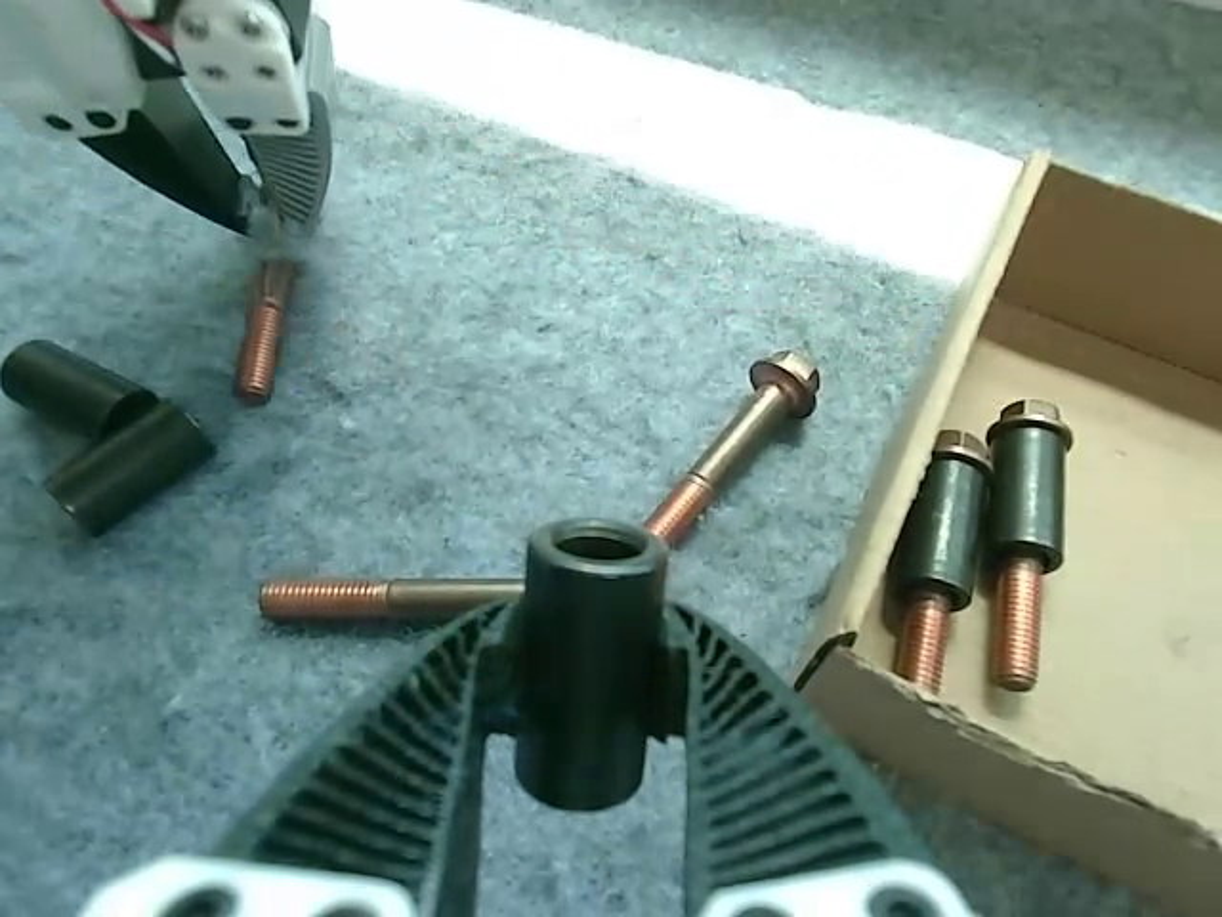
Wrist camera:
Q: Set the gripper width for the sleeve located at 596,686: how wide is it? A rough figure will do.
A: 22 mm
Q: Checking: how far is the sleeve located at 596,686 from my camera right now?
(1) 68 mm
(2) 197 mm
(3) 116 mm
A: (3)
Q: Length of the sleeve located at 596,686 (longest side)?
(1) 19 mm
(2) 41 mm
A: (2)
